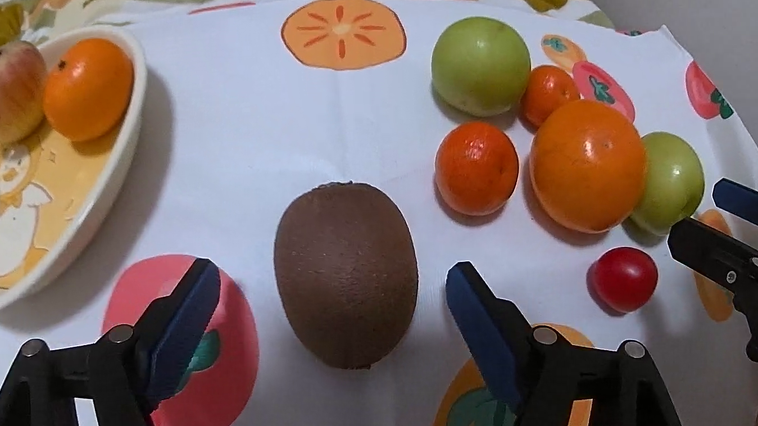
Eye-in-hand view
| the kiwi at <344, 248> width across (cm) | 5 |
| shallower of the smooth orange persimmon-like fruit at <588, 154> and the apple at <481, 60> | smooth orange persimmon-like fruit |
| depth at the kiwi at <344, 248> (cm) | 11 |
